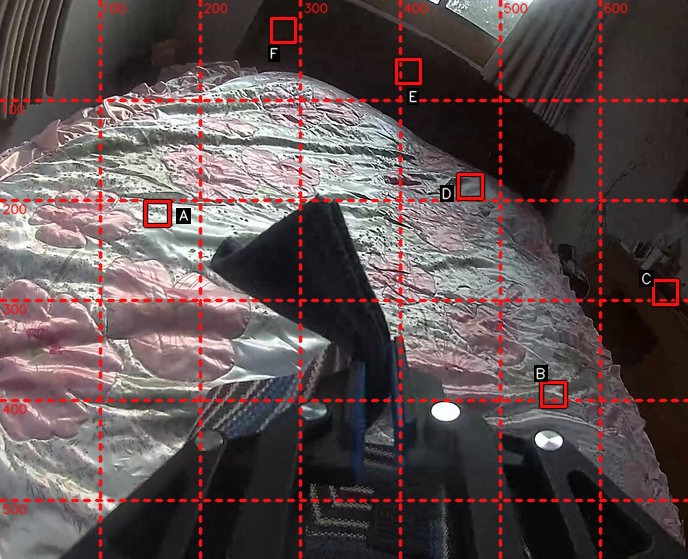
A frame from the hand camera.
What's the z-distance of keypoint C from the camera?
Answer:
4.3 ft
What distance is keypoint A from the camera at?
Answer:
1.6 ft
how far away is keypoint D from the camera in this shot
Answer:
4.1 ft
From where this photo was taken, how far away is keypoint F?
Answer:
4.0 ft
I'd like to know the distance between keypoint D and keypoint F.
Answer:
3.7 ft
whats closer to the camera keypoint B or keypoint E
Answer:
keypoint B
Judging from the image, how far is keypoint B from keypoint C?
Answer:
5.5 ft
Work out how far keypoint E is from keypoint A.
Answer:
4.3 ft
